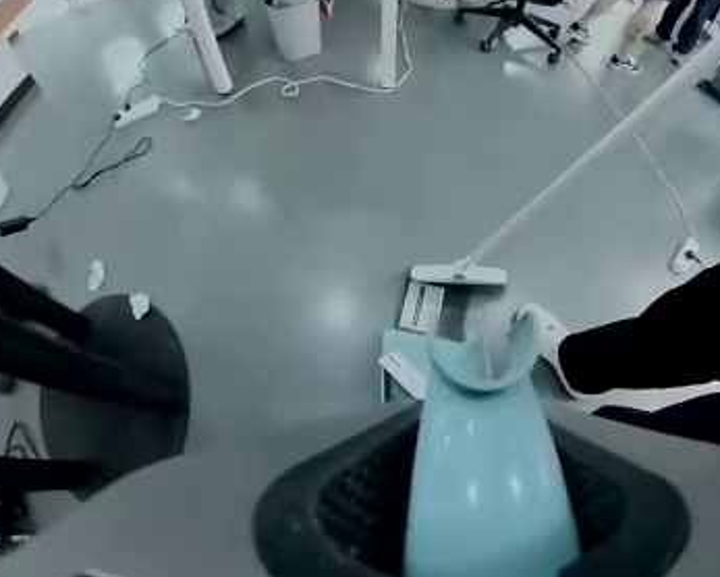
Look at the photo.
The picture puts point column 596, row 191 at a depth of 84.8 cm.
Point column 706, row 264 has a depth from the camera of 68.6 cm.
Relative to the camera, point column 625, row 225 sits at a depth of 78.4 cm.
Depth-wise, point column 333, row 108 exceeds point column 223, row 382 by 33.5 cm.
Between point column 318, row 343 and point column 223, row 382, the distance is 25.0 cm.
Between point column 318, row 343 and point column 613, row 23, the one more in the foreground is point column 318, row 343.
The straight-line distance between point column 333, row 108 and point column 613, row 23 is 248.0 cm.
